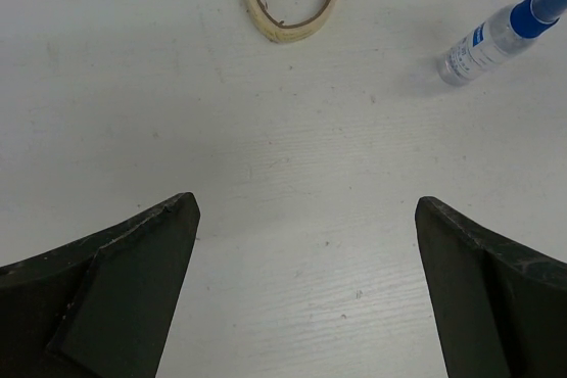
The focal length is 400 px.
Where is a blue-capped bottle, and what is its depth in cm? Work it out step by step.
Position in the image: (514, 28)
Endpoints: (500, 9), (529, 47)
Span in pixels = √((529 - 500)² + (47 - 9)²) = 48 px
Physical span ≈ 3.0 cm
Distance from the camera = focal length · physical span / span in pixels = 400 · 3.0 / 48 = 25.0 cm
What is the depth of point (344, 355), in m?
0.296
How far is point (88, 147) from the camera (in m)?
0.284
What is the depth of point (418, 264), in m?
0.312
